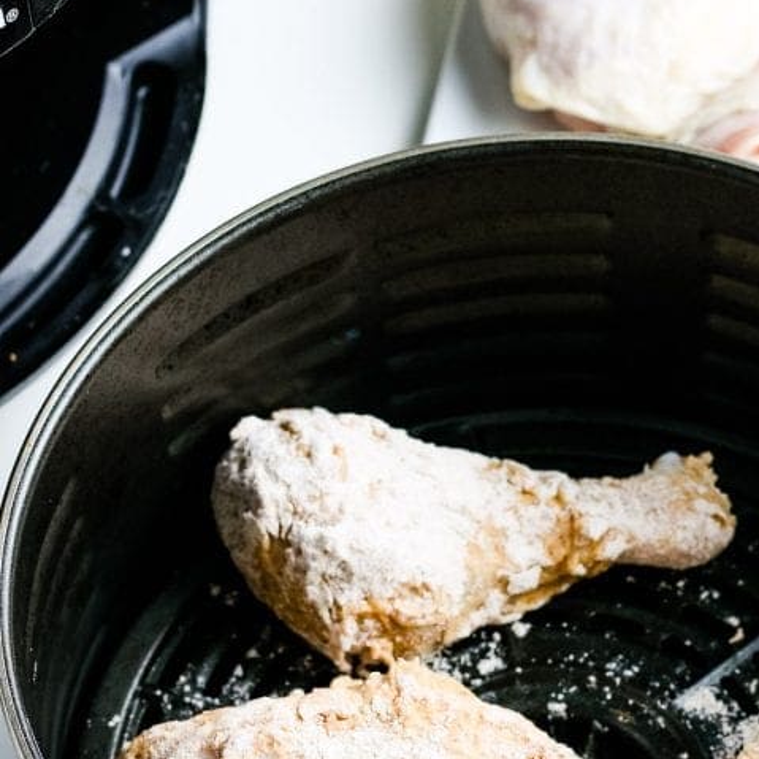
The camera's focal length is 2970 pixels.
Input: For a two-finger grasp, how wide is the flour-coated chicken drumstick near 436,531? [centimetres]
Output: 4.5
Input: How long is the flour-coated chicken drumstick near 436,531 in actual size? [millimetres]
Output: 115
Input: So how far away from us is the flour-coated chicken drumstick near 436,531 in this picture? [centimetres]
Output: 66.3
